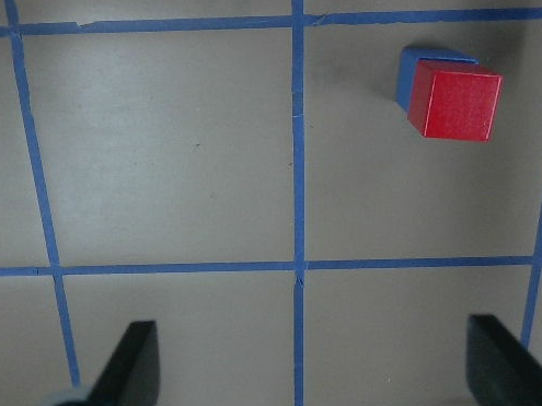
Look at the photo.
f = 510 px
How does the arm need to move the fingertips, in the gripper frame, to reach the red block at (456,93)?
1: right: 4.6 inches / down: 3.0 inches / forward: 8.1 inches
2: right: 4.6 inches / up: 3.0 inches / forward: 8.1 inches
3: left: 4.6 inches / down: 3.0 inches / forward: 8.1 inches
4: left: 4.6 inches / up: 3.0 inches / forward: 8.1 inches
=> 2: right: 4.6 inches / up: 3.0 inches / forward: 8.1 inches
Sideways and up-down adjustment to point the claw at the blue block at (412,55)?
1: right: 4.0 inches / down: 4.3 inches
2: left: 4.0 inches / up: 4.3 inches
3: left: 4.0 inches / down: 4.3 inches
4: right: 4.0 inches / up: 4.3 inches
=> 4: right: 4.0 inches / up: 4.3 inches
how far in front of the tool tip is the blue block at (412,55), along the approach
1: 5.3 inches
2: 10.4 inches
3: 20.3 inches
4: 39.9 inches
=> 2: 10.4 inches
